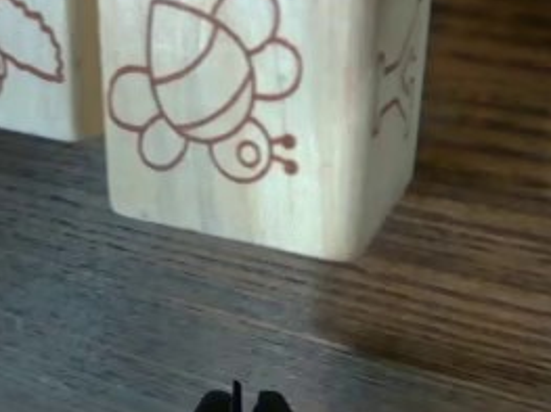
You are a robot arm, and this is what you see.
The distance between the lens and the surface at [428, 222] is 96 millimetres.
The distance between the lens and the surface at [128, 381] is 131 millimetres.
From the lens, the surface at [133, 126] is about 73 millimetres away.
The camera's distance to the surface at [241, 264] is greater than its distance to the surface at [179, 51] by 44 millimetres.
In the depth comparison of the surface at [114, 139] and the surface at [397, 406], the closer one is the surface at [114, 139].
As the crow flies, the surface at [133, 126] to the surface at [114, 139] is 3 millimetres.
